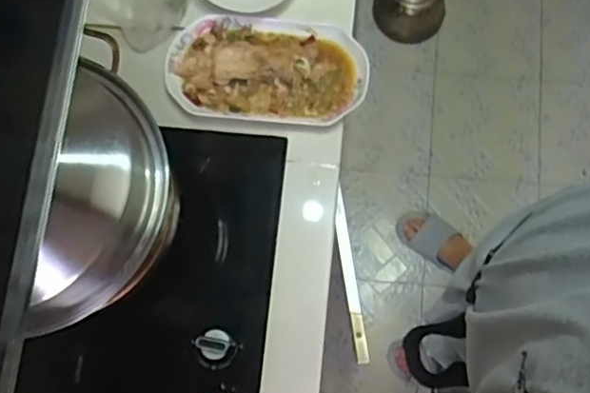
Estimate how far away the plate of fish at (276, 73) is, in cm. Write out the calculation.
Endpoints: (165, 62), (369, 80)
Real span ≈ 30.8 cm
Span in the image = √((369 − 165)² + (80 − 62)²) = 205 px
Focal length ≈ 600 px
Distance = focal length × real span ÷ span in the image = 600 × 30.8 ÷ 205 = 90.1 cm
